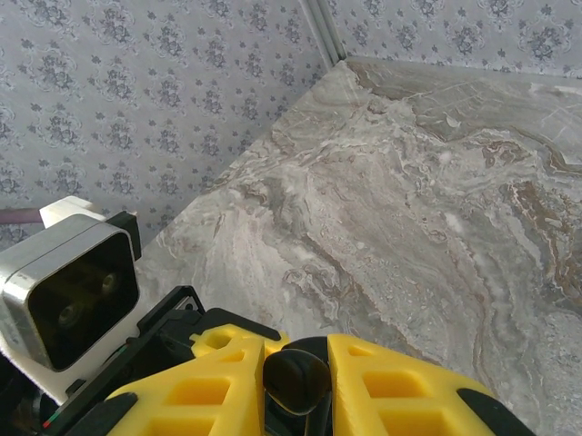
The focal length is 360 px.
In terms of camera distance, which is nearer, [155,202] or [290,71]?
[155,202]

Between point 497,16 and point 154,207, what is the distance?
0.644 metres

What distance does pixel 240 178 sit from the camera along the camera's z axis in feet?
2.177

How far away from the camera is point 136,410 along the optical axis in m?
0.059

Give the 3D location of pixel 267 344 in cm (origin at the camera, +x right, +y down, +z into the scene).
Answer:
(-1.1, 5.8, 16.2)

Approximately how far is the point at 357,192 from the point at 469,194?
148 millimetres

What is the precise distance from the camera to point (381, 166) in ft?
1.726

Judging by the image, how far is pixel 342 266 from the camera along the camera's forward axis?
0.451 metres

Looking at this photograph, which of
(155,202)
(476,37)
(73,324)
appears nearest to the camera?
(73,324)

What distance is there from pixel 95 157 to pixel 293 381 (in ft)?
2.086

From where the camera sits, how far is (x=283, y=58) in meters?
0.739

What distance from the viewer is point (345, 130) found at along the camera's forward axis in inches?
24.19

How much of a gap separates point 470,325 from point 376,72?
0.512 meters

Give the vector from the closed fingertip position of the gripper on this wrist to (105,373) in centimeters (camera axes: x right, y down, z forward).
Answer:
(-8.5, 3.5, 6.4)

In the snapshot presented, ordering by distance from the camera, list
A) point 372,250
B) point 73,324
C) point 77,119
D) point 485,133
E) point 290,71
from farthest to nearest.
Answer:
point 290,71
point 77,119
point 485,133
point 372,250
point 73,324

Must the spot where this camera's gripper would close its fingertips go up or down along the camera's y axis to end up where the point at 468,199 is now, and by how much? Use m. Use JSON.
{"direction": "up", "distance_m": 0.058}

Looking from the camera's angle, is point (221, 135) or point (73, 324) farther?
point (221, 135)

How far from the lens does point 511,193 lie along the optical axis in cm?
40.9

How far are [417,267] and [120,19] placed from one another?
22.36 inches

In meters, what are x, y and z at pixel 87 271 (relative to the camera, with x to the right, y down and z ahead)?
(-0.081, 0.021, 0.139)

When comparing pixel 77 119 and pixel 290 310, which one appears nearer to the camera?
pixel 290 310

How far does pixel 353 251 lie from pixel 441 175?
0.154 metres

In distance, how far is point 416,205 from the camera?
1.501 ft

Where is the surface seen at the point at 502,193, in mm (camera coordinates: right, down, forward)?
(246, -29, 414)

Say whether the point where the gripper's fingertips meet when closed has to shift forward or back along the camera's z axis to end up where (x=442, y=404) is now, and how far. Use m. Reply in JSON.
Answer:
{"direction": "back", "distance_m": 0.035}

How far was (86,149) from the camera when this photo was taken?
58.9 centimetres

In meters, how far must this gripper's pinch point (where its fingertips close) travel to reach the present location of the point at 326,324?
0.333
